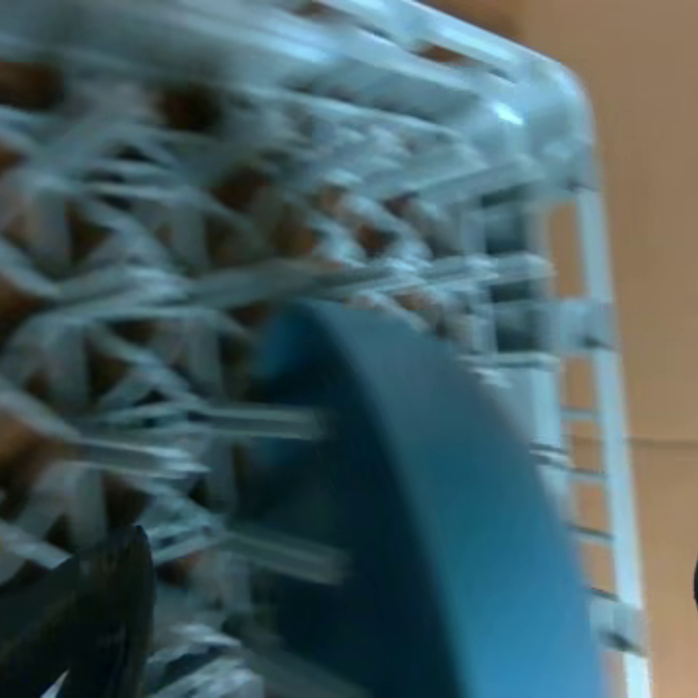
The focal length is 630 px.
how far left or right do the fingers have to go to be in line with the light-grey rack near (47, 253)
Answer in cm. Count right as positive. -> -14.4
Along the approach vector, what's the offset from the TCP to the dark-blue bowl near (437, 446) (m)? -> 0.047
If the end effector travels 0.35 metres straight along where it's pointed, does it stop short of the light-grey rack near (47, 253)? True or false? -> False
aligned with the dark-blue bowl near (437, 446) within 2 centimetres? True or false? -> True
